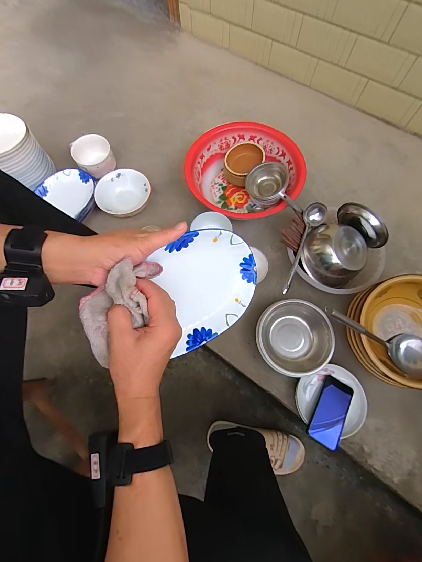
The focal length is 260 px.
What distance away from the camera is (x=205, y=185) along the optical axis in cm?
91.3

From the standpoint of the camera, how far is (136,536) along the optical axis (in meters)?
0.228

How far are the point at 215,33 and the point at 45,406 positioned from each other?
1629mm

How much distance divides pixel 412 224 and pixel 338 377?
61.0 centimetres

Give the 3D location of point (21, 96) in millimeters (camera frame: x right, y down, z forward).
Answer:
(-817, -798, 1115)

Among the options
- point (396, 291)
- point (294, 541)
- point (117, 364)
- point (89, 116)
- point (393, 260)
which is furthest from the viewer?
point (89, 116)

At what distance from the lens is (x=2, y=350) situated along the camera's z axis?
1.263 ft

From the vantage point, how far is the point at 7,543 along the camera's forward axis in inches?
13.66

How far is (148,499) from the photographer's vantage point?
0.798 ft

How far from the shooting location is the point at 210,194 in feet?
3.030

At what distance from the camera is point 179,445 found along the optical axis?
2.367 ft

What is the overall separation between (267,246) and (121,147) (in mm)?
704

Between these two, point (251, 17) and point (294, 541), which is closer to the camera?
point (294, 541)

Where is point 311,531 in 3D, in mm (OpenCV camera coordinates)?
(263, 660, 678)

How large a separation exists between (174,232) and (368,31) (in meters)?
1.116

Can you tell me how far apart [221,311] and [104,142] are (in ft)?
2.686

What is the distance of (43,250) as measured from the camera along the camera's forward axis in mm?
295

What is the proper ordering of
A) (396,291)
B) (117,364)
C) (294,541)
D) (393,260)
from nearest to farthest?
(117,364) < (294,541) < (396,291) < (393,260)

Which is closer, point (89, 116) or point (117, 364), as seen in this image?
point (117, 364)

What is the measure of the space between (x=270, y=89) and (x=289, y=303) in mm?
934

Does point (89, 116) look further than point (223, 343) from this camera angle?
Yes

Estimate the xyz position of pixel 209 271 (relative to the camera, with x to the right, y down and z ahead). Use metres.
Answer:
(-0.003, -0.016, 0.453)

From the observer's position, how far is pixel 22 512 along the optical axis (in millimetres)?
365
